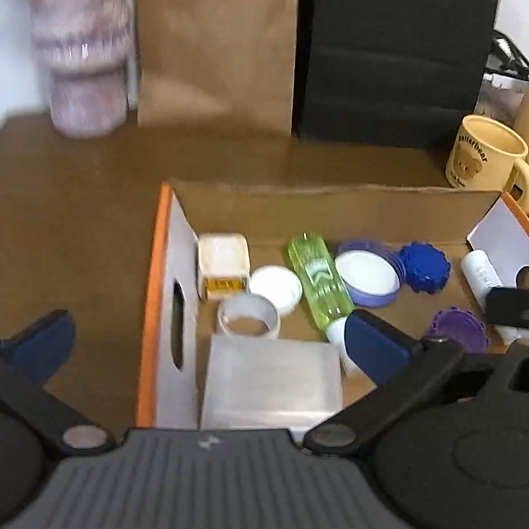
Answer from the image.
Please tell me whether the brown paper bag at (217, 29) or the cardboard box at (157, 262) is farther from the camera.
The brown paper bag
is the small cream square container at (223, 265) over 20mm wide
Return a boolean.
True
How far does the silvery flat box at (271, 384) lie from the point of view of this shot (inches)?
9.3in
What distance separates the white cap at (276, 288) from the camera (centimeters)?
32.6cm
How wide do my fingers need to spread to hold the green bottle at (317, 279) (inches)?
1.2in
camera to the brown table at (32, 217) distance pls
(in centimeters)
41.5cm
